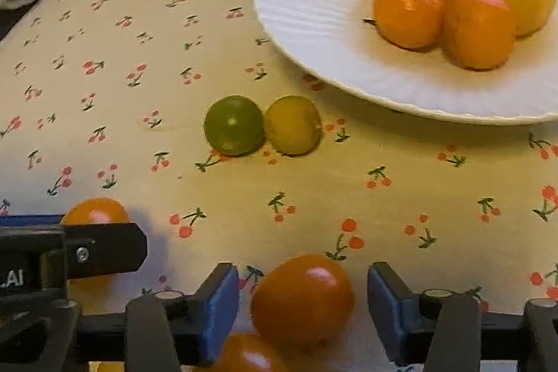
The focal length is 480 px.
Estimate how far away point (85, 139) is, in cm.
25.0
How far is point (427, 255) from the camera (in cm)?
18.0
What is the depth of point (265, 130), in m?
0.219
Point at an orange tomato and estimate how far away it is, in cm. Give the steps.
Position in the image: (302, 304)
Opposite edges: (253, 323), (350, 283)
Size in pixels = √((350 − 253)² + (323 − 283)²) = 105 px
Physical size ≈ 3.5 cm
Distance = focal length × physical size / size in pixels = 480 × 3.5 / 105 = 16.0 cm
